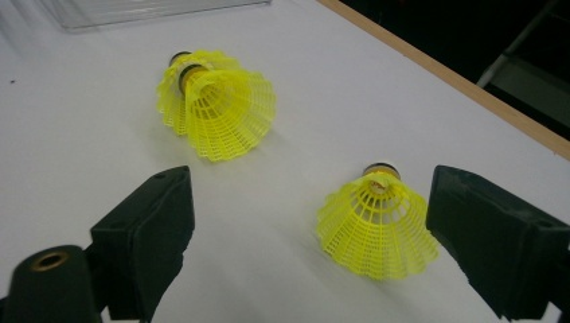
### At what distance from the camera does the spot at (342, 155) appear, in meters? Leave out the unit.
0.235

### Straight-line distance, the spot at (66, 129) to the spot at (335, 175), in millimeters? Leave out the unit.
187

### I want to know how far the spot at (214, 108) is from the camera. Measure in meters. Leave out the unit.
0.221

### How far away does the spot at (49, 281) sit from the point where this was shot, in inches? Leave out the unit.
2.0

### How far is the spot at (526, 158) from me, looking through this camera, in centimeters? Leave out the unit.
29.5

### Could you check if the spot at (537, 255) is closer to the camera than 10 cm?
yes

